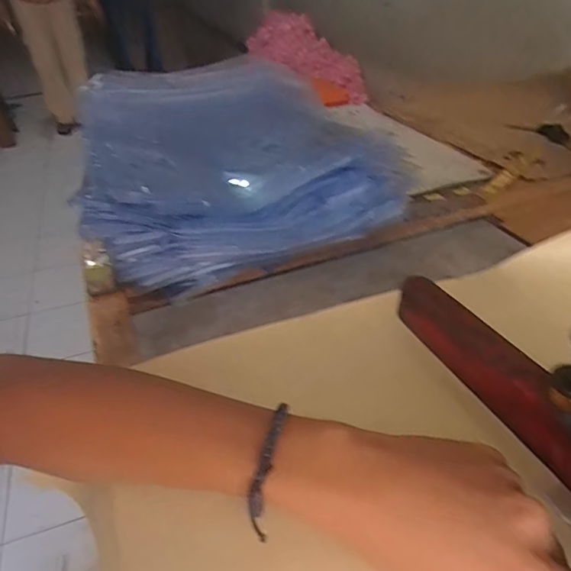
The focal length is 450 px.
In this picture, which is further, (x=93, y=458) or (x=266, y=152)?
(x=266, y=152)

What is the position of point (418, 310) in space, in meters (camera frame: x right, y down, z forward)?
(0.095, 0.018, 0.320)

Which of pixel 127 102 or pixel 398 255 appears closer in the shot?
pixel 398 255

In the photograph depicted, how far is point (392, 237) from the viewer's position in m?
0.489

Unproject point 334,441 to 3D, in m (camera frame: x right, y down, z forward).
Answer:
(0.025, 0.081, 0.231)

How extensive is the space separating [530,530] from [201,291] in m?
0.303

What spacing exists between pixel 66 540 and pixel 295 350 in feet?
3.490

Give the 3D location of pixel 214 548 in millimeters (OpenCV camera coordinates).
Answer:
(-38, 140, 238)

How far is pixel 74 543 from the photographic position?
42.74 inches

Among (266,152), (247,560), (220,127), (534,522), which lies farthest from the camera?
(220,127)

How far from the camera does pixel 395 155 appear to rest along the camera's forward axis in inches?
17.82

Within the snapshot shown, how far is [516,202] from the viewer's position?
0.534 m

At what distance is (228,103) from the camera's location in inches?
24.05

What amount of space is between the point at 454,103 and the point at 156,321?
2.410 ft

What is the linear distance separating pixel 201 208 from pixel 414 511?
29.4 centimetres

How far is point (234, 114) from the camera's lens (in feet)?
1.980

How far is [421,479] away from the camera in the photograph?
0.215m

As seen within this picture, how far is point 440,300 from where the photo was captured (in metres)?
0.303

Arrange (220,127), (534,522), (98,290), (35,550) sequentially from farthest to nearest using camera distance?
1. (35,550)
2. (220,127)
3. (98,290)
4. (534,522)

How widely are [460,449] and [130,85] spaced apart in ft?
1.834

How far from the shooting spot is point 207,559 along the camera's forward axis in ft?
0.771

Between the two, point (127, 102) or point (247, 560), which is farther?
point (127, 102)

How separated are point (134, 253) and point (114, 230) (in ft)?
0.087
